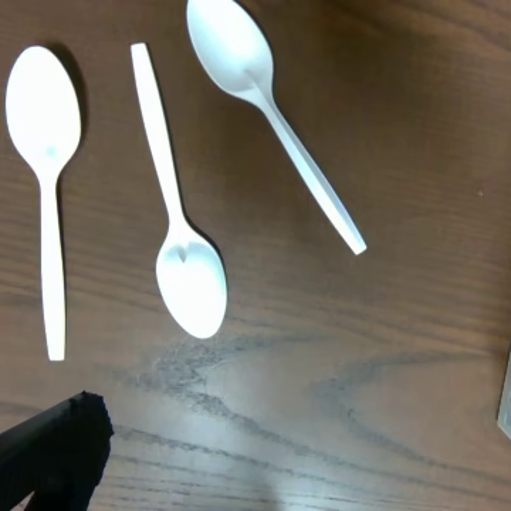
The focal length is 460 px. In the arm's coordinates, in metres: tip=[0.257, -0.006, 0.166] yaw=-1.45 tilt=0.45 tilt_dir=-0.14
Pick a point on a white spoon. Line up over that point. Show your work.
White spoon: pixel (229, 43)
Going straight down, the gripper lands at: (282, 307)
Error right in the picture ≈ -0.031 m
Error up in the picture ≈ 0.149 m
Picture right, in the arm's axes = (cos(yaw), sin(yaw)) = (cos(-1.45), sin(-1.45)) = (0.121, -0.993)
Picture up, in the arm's axes = (-sin(yaw), cos(yaw)) = (0.993, 0.121)
Move = error right × picture right + error up × picture up = -0.031 × (0.121, -0.993) + 0.149 × (0.993, 0.121) = (0.144, 0.049) m
New position = tip + move = (0.257, -0.006) + (0.144, 0.049) = (0.401, 0.043) m
Distance to move = √(0.144² + 0.049²) = 0.152 m
Lined up before moving (within 0.02 m)? 0.152 ≥ 0.02, so no
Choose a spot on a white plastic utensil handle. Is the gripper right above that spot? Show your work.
White plastic utensil handle: pixel (53, 261)
Going straight down, the gripper lands at: (282, 307)
Error right in the picture ≈ -0.128 m
Error up in the picture ≈ 0.027 m
Picture right, in the arm's axes = (cos(yaw), sin(yaw)) = (cos(-1.45), sin(-1.45)) = (0.121, -0.993)
Picture up, in the arm's axes = (-sin(yaw), cos(yaw)) = (0.993, 0.121)
Move = error right × picture right + error up × picture up = -0.128 × (0.121, -0.993) + 0.027 × (0.993, 0.121) = (0.011, 0.130) m
New position = tip + move = (0.257, -0.006) + (0.011, 0.130) = (0.268, 0.124) m
Distance to move = √(0.011² + 0.130²) = 0.130 m
Lined up (within 0.02 m)? 0.130 ≥ 0.02, so no
